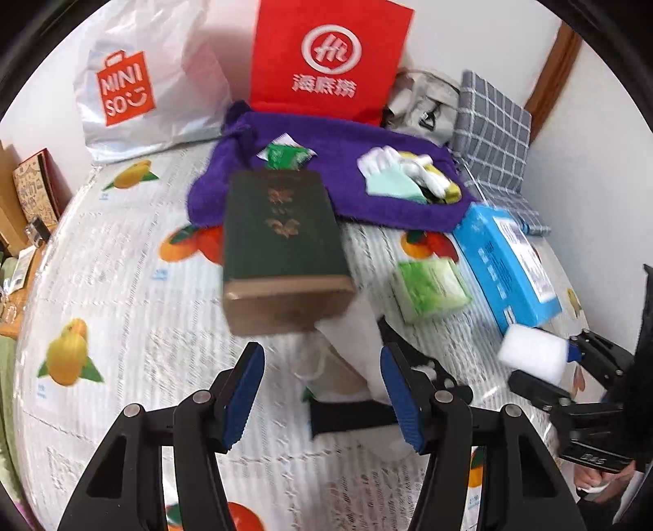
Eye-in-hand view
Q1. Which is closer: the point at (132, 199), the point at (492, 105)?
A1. The point at (132, 199) is the nearer one.

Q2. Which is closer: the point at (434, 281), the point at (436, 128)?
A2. The point at (434, 281) is the nearer one.

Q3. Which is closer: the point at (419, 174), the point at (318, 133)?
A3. The point at (419, 174) is the nearer one.

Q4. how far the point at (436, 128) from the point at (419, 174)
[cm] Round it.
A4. They're about 20 centimeters apart.

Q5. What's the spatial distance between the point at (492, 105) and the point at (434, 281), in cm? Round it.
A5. Just about 40 centimeters.

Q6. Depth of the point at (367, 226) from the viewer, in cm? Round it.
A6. That's 27 centimeters.

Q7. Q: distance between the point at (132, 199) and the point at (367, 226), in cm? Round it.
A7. Somewhere around 28 centimeters.

